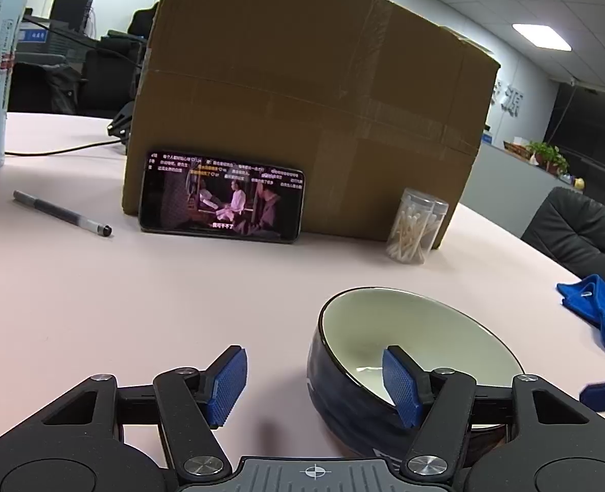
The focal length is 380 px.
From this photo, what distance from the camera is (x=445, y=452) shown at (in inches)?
2.44

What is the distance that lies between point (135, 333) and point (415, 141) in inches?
14.40

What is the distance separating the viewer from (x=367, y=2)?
34.0cm

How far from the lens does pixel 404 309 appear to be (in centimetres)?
20.8

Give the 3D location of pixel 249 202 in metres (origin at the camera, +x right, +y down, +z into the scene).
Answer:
(-0.052, -0.043, 0.373)

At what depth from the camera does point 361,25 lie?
349mm

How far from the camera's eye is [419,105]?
409 millimetres

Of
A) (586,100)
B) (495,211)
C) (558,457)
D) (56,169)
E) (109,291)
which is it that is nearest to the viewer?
(558,457)

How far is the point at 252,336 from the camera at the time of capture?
238mm

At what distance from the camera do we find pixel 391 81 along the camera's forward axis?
387 mm

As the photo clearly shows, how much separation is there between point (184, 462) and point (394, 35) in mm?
425

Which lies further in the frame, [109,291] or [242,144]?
[242,144]

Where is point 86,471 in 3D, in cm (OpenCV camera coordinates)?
(-4.1, 4.1, 5.3)

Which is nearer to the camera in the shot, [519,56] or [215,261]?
[215,261]

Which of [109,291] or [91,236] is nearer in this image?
[109,291]

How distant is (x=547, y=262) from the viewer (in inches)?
26.61

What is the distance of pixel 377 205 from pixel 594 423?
1.331ft

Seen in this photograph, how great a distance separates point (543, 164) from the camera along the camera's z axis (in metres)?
3.551

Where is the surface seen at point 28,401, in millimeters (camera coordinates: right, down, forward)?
(-130, 71, 135)

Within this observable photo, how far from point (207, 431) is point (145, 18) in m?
3.962

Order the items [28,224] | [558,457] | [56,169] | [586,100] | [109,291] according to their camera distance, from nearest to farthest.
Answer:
[558,457], [109,291], [28,224], [56,169], [586,100]

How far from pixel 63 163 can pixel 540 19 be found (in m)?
4.596
